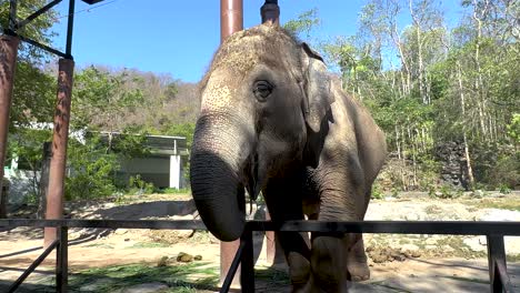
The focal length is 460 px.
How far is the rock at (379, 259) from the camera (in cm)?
537.5
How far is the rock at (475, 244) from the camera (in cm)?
609.8
